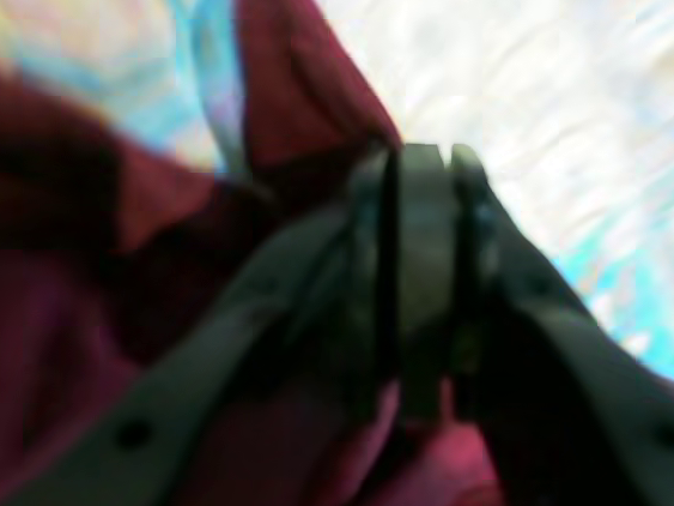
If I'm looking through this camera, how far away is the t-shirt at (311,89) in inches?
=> I'd say 6.0 in.
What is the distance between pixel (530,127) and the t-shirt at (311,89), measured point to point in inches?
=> approx 2.6 in
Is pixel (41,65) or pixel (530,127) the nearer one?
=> Looks like pixel (41,65).
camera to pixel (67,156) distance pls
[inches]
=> Somewhere near 5.8 in.
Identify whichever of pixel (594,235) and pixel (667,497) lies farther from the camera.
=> That would be pixel (594,235).
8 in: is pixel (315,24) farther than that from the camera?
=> No.
